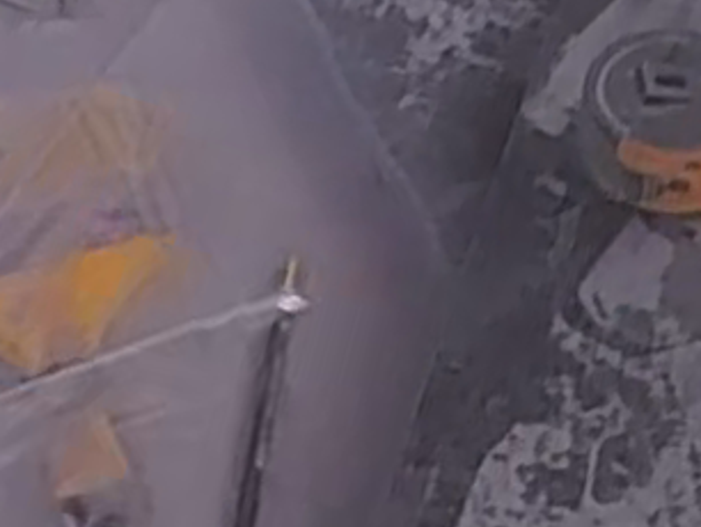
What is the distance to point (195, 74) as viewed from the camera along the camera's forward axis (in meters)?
0.727

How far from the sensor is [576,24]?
67.7 centimetres

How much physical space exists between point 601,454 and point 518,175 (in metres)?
0.134

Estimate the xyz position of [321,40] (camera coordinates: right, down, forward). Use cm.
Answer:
(-1.2, -9.9, 70.7)

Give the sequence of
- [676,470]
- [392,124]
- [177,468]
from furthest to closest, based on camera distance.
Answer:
1. [392,124]
2. [177,468]
3. [676,470]

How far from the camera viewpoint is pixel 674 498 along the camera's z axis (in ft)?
1.746

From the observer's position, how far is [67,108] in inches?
27.25

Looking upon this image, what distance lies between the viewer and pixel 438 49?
696 millimetres

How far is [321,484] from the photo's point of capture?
57.2 cm

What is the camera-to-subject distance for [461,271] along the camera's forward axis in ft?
2.012

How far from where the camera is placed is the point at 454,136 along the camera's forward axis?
0.671 m

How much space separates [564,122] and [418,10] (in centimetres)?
10.7

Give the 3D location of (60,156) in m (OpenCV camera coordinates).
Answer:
(-0.119, -0.044, 0.671)

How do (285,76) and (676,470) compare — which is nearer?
(676,470)

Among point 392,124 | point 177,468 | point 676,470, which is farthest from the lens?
point 392,124

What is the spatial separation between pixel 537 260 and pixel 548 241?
1.1 centimetres

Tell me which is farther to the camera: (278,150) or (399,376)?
(278,150)

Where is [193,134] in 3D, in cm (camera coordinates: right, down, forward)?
(-7.0, -5.8, 72.2)

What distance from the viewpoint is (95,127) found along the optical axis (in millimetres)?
686

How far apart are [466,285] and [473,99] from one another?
0.109 m

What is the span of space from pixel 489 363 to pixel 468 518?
0.213 feet

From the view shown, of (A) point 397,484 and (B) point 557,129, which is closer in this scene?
(A) point 397,484

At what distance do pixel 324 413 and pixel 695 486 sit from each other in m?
0.143
